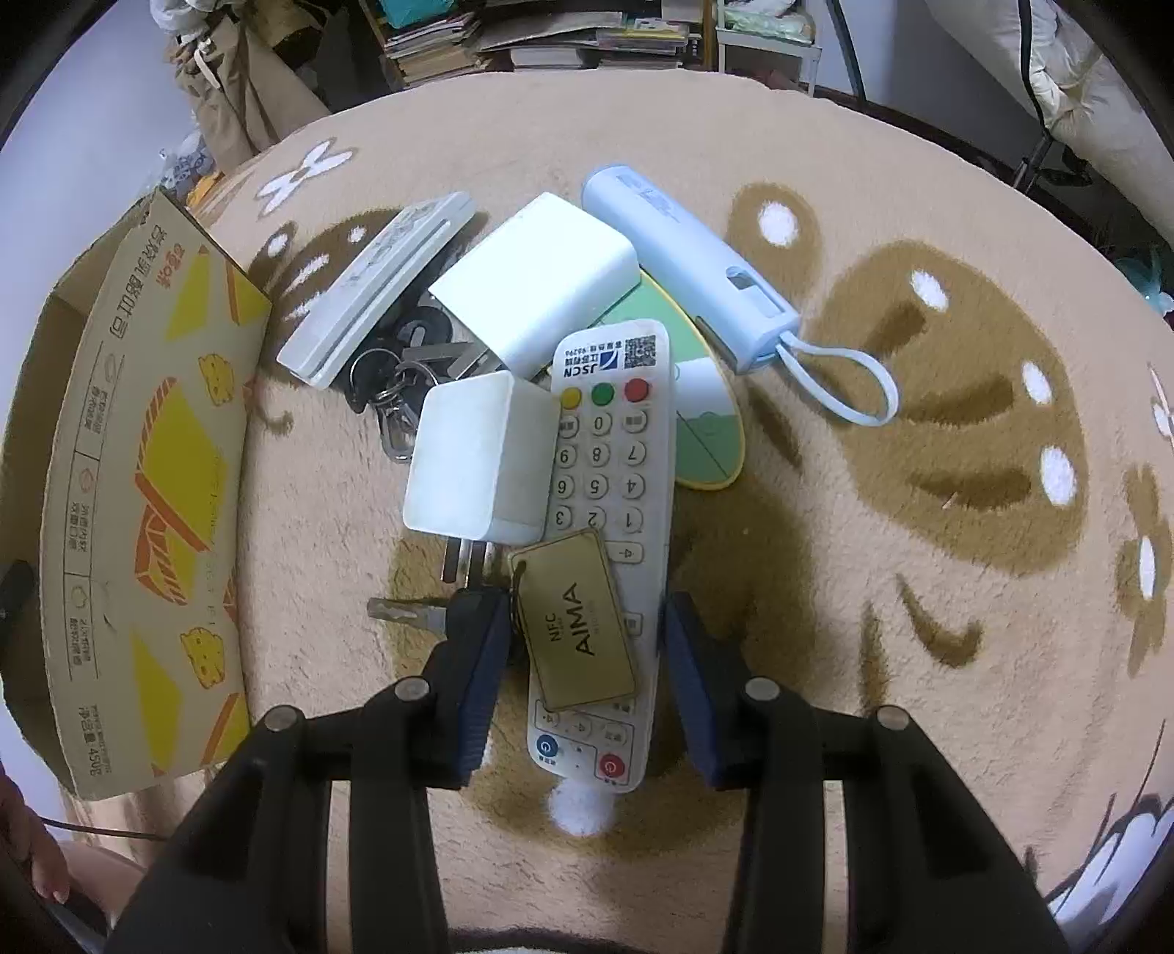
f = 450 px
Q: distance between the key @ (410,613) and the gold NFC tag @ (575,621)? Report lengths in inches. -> 2.4
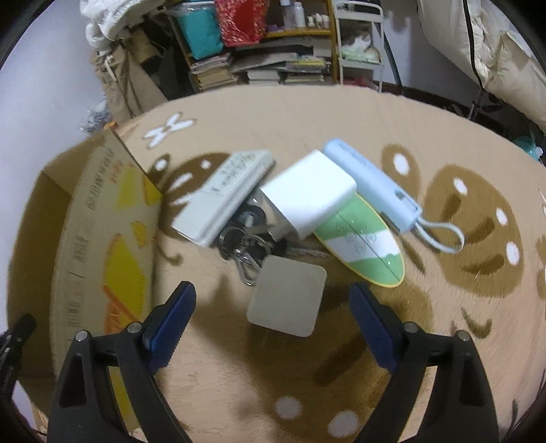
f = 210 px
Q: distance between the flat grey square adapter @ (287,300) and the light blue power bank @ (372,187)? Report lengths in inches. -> 4.5
